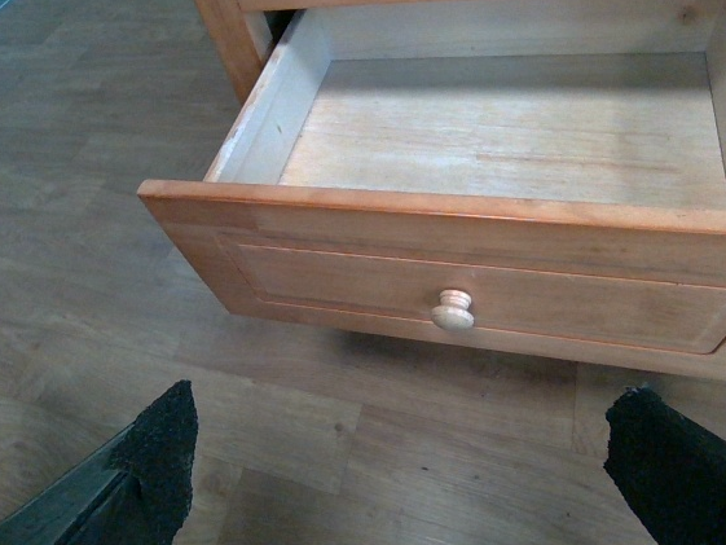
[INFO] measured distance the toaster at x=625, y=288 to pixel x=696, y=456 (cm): No toaster visible
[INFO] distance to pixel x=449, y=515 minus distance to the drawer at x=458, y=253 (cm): 27.8
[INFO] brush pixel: Not in the image
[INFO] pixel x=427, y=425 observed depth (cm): 60.2
